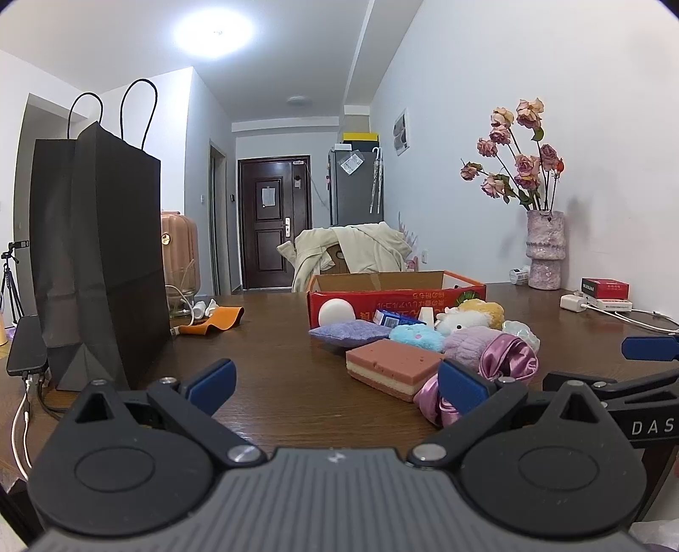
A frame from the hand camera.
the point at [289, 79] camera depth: 3.0 m
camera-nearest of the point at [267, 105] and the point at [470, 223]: the point at [470, 223]
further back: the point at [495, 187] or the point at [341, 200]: the point at [341, 200]
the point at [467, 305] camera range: 0.5 m
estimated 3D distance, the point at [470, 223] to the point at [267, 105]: 3.5 m
